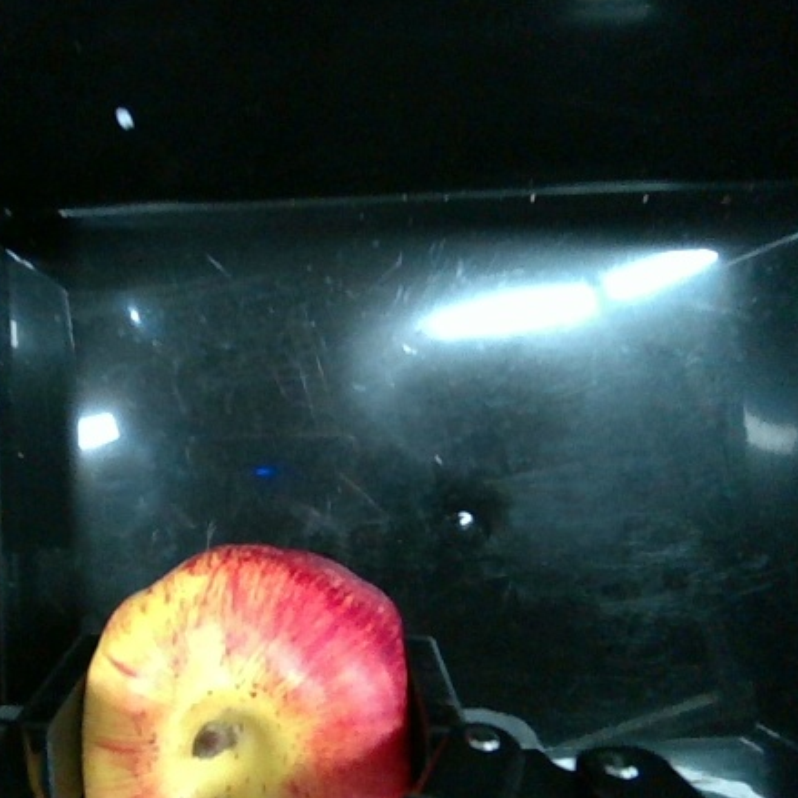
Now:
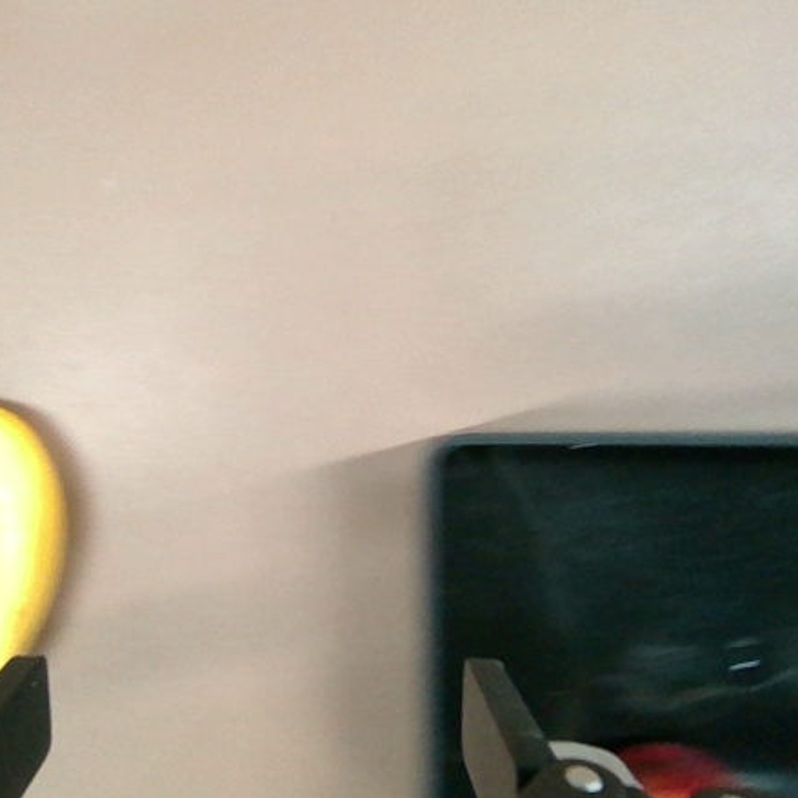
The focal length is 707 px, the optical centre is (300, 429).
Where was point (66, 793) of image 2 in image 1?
out of view
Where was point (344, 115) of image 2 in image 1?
out of view
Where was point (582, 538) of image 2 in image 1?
[215, 359]
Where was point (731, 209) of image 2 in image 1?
out of view
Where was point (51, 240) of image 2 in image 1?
out of view
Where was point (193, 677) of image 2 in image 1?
out of view
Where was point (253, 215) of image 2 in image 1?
out of view
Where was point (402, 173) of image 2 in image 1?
out of view
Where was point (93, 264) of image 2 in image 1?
out of view
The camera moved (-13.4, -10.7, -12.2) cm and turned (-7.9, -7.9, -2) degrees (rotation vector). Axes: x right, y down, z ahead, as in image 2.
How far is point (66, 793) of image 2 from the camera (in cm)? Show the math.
In image 1: out of view, so can't triangulate
Depth ≈ 39.9 cm
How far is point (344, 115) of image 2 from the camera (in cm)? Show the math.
In image 1: out of view, so can't triangulate
Depth ≈ 34.3 cm
